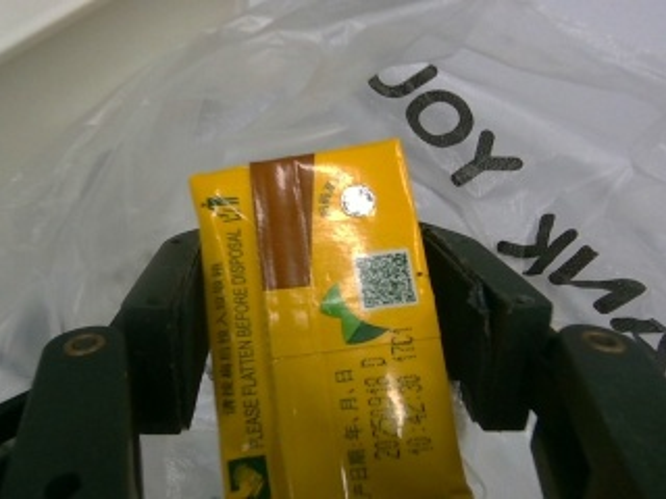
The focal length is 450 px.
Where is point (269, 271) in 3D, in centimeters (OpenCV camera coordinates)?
(-1.0, 0.3, 7.1)

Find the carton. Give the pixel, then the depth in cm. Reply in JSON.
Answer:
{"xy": [323, 333], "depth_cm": 7.7}

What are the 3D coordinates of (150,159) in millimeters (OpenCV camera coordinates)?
(-71, -35, 170)

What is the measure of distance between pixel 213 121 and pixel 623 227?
0.17m

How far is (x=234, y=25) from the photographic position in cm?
12.8

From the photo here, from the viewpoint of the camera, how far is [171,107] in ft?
0.49

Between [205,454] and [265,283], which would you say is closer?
[265,283]

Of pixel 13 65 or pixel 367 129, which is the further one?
pixel 367 129

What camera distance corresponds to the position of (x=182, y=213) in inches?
7.27

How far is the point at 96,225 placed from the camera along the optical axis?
0.540 feet

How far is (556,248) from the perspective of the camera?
188mm

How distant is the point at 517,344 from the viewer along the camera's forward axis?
73 mm

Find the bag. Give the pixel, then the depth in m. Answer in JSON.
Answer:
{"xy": [579, 125], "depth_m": 0.196}

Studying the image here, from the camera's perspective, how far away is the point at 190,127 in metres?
0.18

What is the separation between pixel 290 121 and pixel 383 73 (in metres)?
0.04

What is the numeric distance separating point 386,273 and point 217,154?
134 millimetres

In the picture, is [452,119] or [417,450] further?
[452,119]

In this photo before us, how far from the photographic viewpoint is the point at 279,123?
7.63 inches

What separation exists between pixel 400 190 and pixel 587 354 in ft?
0.13
